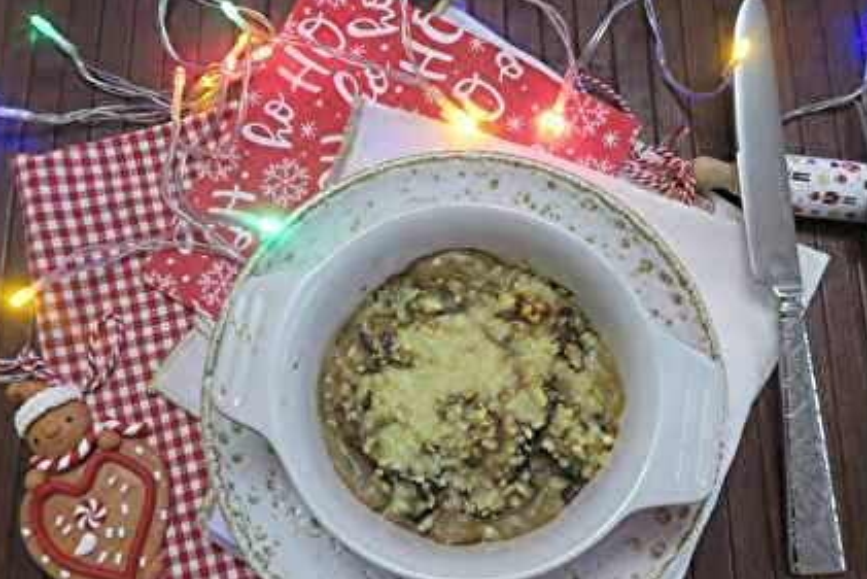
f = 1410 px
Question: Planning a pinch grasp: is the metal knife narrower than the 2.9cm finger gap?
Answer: Yes

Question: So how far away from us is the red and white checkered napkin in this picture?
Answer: 58.0cm

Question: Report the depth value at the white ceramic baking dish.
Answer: 53.5cm

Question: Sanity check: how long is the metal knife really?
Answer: 24.0cm

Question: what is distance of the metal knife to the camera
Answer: 58.6cm

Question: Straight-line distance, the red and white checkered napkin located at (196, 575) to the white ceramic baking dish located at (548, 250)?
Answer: 19.9cm

